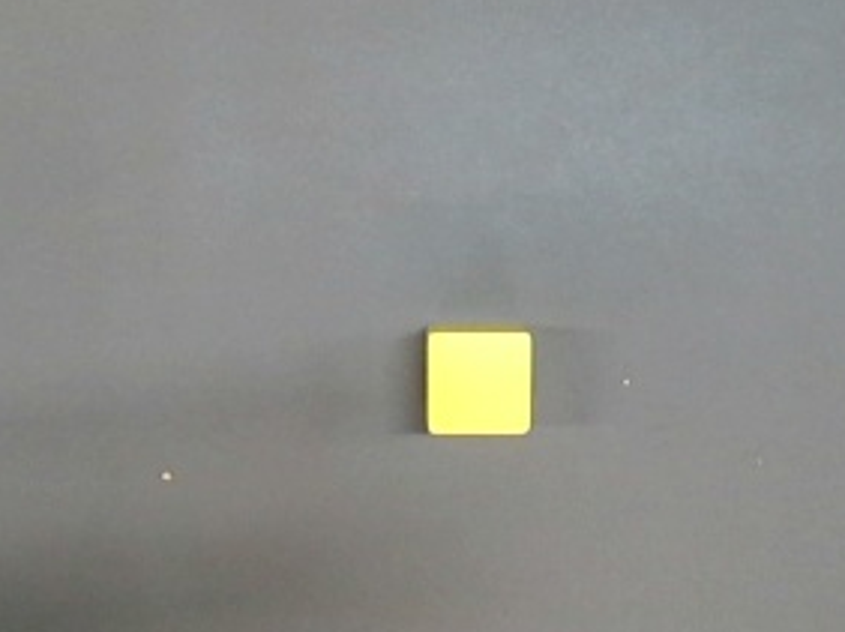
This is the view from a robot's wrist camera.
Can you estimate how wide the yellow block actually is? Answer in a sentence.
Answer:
The true width of the yellow block is 5.1 cm.
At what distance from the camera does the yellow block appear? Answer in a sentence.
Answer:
Seen from the camera, the yellow block lies at a depth of 57.1 cm.
